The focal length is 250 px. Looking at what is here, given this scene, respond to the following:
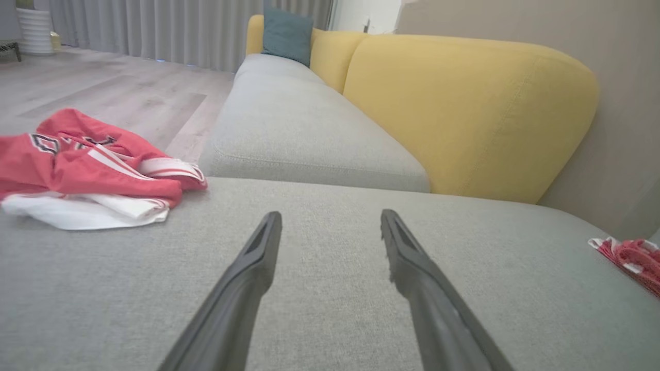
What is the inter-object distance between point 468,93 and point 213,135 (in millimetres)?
619

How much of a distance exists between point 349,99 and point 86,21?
332.3 cm

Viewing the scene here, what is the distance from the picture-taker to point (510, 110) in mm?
532

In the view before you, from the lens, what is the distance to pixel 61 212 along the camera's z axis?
0.694 ft

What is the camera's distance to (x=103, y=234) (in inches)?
8.51

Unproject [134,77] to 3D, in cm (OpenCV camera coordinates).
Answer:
(-166.5, -102.6, 207.6)

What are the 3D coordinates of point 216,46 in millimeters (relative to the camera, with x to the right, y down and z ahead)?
(-1379, -1835, 2996)

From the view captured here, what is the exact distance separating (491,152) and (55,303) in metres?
0.72

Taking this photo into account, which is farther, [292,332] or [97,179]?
[97,179]

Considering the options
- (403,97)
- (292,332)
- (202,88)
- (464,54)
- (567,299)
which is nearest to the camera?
(292,332)

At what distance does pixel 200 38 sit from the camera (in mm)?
2918

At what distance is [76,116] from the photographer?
12.15 inches

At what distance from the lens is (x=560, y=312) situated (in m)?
0.24

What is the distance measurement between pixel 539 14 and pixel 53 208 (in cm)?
121.2

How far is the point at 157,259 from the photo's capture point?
20.5cm

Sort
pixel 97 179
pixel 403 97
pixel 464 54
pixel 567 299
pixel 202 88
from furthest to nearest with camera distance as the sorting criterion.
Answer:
pixel 202 88 > pixel 403 97 > pixel 464 54 > pixel 567 299 > pixel 97 179

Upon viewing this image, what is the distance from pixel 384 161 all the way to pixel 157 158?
470 mm

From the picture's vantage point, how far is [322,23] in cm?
311.7

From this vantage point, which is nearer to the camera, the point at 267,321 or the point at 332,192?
the point at 267,321

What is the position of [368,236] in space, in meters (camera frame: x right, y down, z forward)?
(0.043, 0.045, 0.283)

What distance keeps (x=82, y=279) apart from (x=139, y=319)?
0.06 metres

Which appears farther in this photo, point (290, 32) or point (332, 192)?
point (290, 32)

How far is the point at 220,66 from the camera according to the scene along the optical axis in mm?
3113
